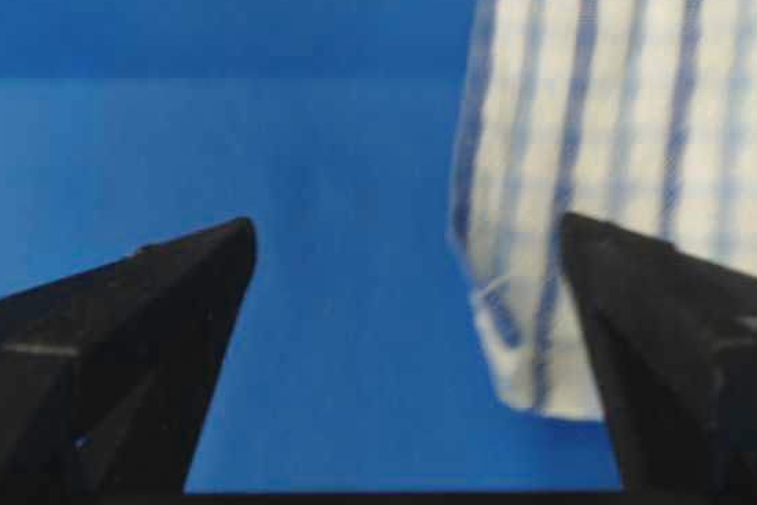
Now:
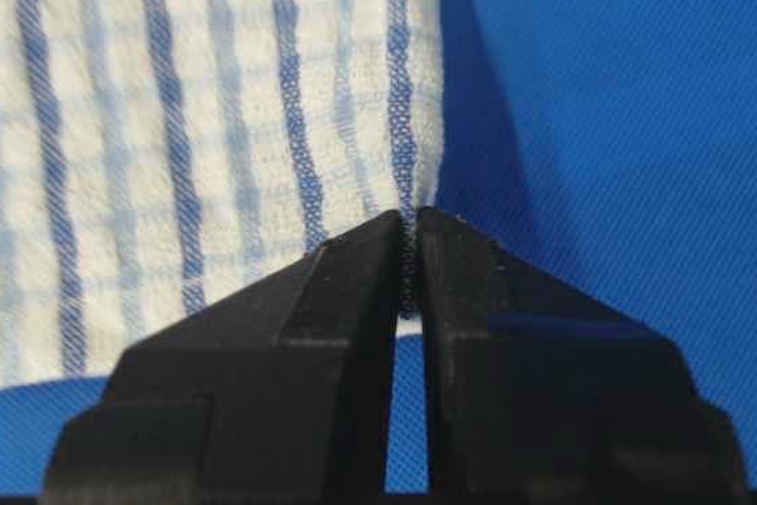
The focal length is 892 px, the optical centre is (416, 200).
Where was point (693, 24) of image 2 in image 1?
out of view
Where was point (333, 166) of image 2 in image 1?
out of view
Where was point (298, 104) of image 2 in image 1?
out of view
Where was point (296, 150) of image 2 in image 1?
out of view
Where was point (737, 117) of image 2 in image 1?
out of view
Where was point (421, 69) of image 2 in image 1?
out of view
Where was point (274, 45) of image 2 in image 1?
out of view
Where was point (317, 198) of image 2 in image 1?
out of view
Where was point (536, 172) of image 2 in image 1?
out of view
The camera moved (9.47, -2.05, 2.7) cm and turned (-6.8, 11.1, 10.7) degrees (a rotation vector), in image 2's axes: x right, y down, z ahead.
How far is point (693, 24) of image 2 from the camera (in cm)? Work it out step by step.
Same point in image 1: out of view, so can't triangulate
Depth by eye ≈ 19.9 cm
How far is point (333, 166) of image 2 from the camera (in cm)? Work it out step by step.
Same point in image 1: out of view, so can't triangulate
Depth by eye ≈ 18.2 cm
